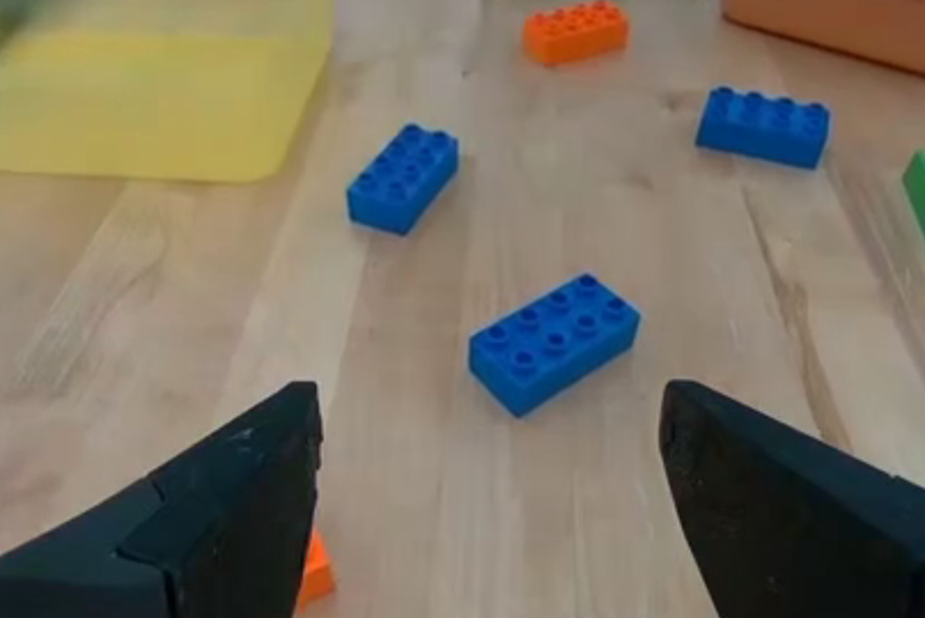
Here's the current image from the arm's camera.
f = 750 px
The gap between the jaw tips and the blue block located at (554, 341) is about 0.186 m.
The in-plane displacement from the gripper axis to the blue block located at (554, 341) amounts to 0.041 m to the right and 0.059 m down.
